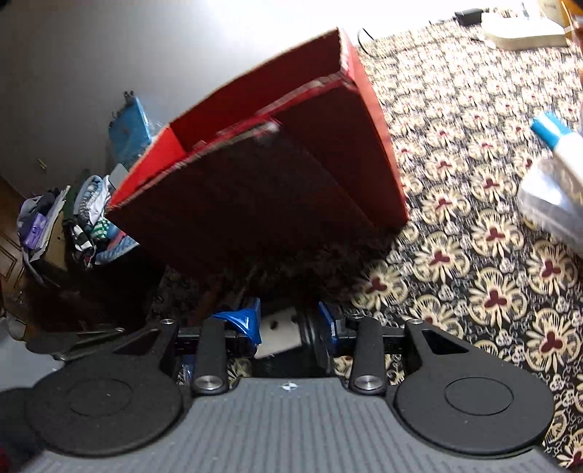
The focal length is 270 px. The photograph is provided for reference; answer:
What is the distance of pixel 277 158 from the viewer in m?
0.17

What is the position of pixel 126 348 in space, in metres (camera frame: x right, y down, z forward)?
(-0.048, 0.032, 0.064)

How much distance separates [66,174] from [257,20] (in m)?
1.33

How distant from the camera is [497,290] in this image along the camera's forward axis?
13.3cm

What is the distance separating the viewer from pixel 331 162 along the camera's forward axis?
0.16m

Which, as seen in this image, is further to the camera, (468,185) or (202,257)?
(202,257)

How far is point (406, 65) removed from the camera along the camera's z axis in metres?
0.35

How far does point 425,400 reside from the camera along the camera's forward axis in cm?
4.7

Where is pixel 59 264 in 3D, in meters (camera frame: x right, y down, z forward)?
(-0.923, 0.108, 0.789)

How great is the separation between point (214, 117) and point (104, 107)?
79.7cm

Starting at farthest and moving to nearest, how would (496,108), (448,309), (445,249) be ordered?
(496,108), (445,249), (448,309)

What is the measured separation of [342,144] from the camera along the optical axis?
0.497 feet

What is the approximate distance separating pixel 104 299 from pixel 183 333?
1184mm

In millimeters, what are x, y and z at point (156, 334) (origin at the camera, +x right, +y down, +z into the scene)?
(-43, 32, 77)

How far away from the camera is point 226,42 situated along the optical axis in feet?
1.87

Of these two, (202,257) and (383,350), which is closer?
(383,350)

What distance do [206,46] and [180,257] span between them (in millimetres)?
626

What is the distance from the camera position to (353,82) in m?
0.12

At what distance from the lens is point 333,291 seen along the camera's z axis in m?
0.20

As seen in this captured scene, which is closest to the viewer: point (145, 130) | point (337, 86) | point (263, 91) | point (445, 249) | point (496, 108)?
point (337, 86)

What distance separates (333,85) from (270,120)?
40 mm

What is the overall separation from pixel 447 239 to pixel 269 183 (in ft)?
0.44

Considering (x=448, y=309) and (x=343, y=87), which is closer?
(x=343, y=87)
